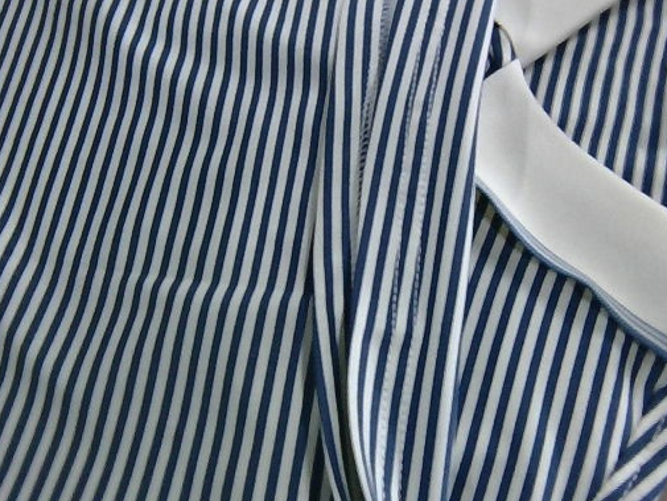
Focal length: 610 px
Query: From where this photo was taken, how far away is point <608, 17>? Round it. Don't use digits.
Result: Twenty-three centimetres.
Query: what is distance of point <651, 439> to the camera
Round it. Don't use digits.
Result: Eighteen centimetres.
Query: how far away is point <91, 373> from the camera in this shot
Round it. Don't use digits.
Result: Nineteen centimetres.
Query: For this image, determine the depth of point <624, 373>. Round it. Don't use digits.
Result: Nineteen centimetres.
Query: Is point <82, 432> less than 40 centimetres from the camera?
Result: Yes.
Query: From this vantage point, how far off is point <565, 231>? Round it. Don't use digits.
Result: Twenty centimetres.
Query: How far from the camera would you say point <448, 321> is? Round it. Don't use digits.
Result: Eighteen centimetres.
